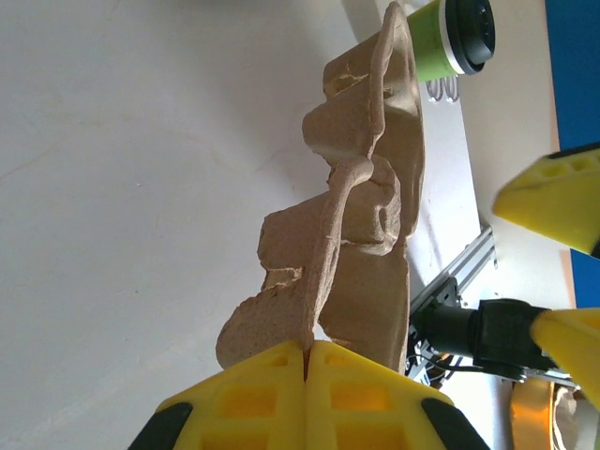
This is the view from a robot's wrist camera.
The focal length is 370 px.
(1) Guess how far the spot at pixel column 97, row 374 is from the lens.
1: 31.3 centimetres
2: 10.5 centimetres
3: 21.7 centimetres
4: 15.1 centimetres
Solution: 3
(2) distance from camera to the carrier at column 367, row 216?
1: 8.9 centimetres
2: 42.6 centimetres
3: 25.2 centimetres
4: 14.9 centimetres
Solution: 4
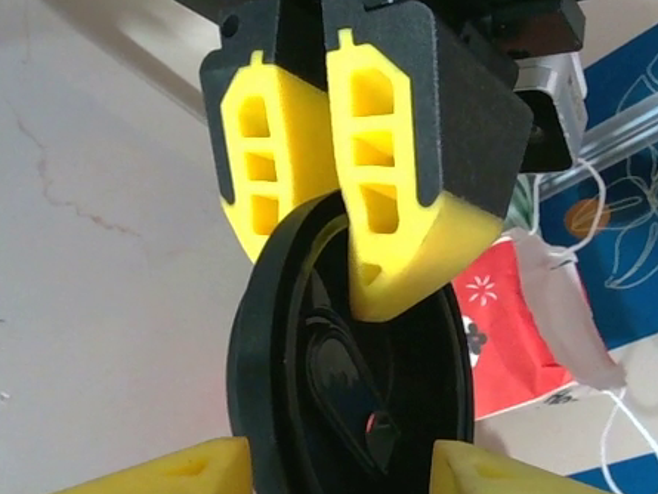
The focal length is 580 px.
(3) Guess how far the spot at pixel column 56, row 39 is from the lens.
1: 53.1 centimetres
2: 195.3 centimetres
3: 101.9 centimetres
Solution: 1
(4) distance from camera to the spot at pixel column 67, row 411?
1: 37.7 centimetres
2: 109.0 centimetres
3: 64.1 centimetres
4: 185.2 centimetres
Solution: 1
